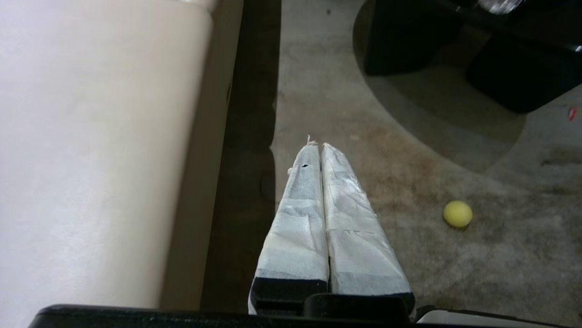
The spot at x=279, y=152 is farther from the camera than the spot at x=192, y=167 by 46.9 centimetres.
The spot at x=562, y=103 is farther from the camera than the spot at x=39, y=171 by 71.3 centimetres.
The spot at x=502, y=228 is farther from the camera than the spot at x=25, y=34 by 37.1 centimetres.
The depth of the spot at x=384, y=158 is 85.9 centimetres.
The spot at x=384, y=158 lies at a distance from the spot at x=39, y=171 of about 77.3 centimetres.
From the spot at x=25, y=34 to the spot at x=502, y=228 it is 106.6 centimetres.
